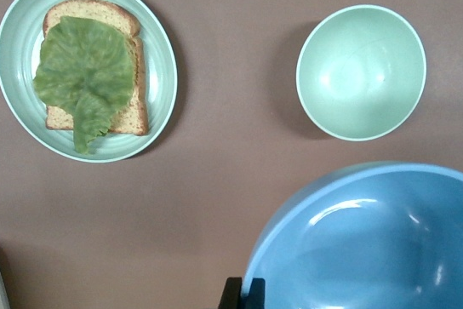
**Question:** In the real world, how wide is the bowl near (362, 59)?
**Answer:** The bowl near (362, 59): about 135 mm.

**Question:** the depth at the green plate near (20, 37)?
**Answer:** Close to 367 mm.

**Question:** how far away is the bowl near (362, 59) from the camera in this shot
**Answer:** The camera is 380 mm from the bowl near (362, 59).

